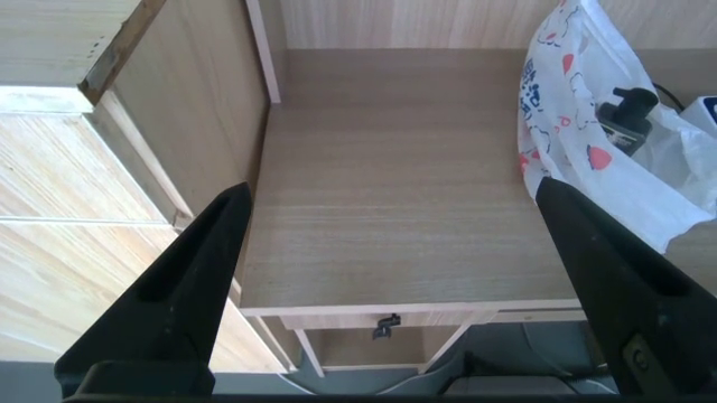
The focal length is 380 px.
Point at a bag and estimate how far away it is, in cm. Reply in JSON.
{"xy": [593, 133], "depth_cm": 38.8}
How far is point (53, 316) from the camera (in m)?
0.56
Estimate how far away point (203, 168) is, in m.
0.36
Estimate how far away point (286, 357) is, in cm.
83.6
